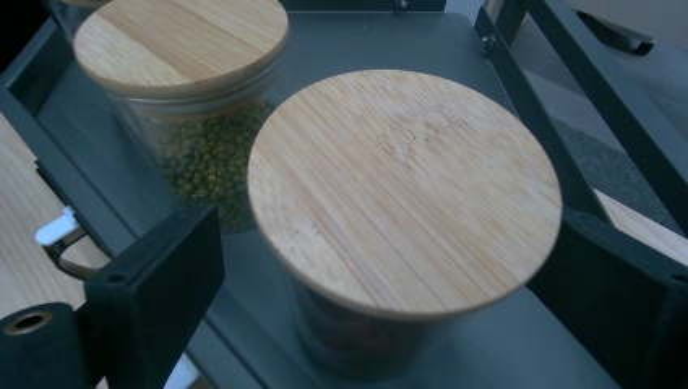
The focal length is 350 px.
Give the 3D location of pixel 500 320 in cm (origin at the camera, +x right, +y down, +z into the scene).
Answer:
(6.4, 5.1, 14.3)

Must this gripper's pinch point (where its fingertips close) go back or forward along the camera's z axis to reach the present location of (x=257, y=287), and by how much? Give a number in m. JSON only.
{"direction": "forward", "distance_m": 0.036}

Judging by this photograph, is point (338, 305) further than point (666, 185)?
No

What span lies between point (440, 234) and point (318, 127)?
0.037 metres

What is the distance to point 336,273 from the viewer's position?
0.205 feet

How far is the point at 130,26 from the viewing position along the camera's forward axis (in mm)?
112

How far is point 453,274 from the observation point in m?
0.063

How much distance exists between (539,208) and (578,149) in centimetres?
137.9

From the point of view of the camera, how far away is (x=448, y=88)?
86 millimetres

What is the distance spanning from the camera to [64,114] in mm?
204

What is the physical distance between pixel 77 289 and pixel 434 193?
30.2 centimetres

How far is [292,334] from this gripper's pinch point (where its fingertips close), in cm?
6.2

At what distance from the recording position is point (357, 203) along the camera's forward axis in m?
0.071

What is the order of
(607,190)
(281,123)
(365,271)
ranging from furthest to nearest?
(607,190), (281,123), (365,271)

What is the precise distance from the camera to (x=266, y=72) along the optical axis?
10.8 centimetres

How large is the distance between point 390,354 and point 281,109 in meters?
0.067

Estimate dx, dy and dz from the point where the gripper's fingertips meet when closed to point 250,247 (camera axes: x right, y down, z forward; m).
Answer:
(-0.050, 0.017, 0.046)

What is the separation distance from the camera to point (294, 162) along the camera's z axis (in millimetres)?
77

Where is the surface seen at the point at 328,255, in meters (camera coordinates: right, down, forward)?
(-0.003, 0.011, 0.064)

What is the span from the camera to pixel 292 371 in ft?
0.427

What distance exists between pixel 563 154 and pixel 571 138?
4.199 ft

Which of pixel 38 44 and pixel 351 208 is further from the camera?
pixel 38 44

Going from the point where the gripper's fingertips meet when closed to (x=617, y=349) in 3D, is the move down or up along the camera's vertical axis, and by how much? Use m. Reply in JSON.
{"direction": "down", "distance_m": 0.023}

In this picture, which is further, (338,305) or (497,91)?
(497,91)

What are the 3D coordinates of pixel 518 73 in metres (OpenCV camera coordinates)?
(0.108, -0.074, 0.215)

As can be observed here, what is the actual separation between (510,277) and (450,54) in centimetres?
22.3

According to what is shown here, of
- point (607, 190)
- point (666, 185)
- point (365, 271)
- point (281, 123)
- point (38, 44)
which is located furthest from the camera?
point (607, 190)
